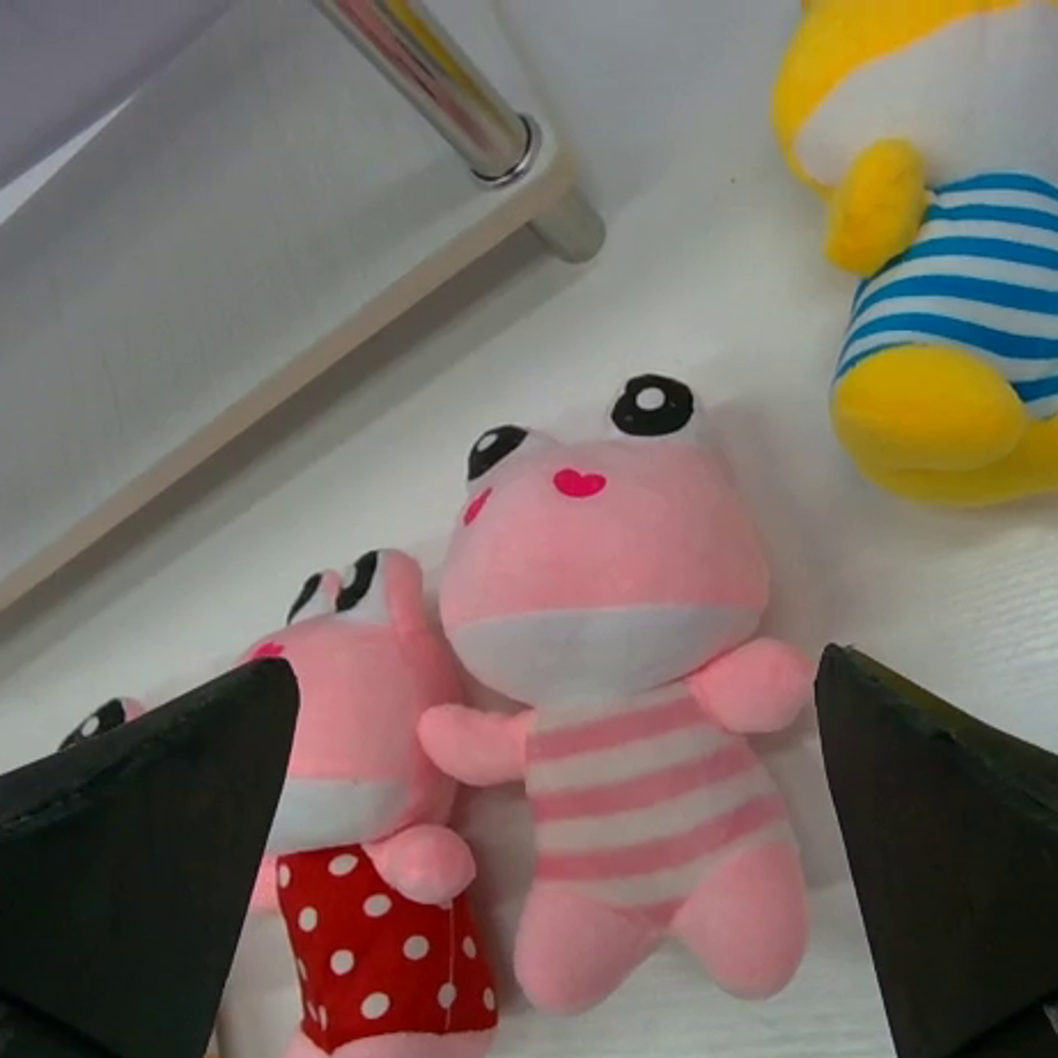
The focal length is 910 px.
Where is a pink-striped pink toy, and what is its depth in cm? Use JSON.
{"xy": [604, 590], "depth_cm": 26.1}
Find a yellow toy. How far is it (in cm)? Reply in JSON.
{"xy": [955, 127], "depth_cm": 25.1}
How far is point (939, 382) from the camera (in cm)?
23.3
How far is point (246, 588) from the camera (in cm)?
44.0
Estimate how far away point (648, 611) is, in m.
0.260
